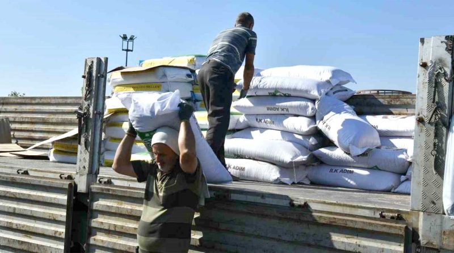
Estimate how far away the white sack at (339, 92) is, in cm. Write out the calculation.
Endpoints: (326, 94), (355, 92)
True size ~ 24.3 cm
Size in pixels = sqrt((355 - 326)**2 + (94 - 92)**2) = 29 px
Focal length ~ 540 px
Distance from the camera = focal length * true size / size in pixels = 540 * 24.3 / 29 = 452.5 cm
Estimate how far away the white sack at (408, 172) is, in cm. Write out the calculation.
Endpoints: (412, 165), (400, 181)
True size ~ 13.6 cm
Size in pixels = sqrt((412 - 400)**2 + (181 - 165)**2) = 20 px
Distance from the camera = focal length * true size / size in pixels = 540 * 13.6 / 20 = 367.2 cm
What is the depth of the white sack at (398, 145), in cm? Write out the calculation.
Endpoints: (381, 145), (413, 145)
True size ~ 24.2 cm
Size in pixels = 413 - 381 = 32 px
Distance from the camera = focal length * true size / size in pixels = 540 * 24.2 / 32 = 408.4 cm
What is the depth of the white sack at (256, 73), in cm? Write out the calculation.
Endpoints: (234, 78), (263, 69)
True size ~ 28.7 cm
Size in pixels = sqrt((263 - 234)**2 + (78 - 69)**2) = 30 px
Distance from the camera = focal length * true size / size in pixels = 540 * 28.7 / 30 = 516.6 cm
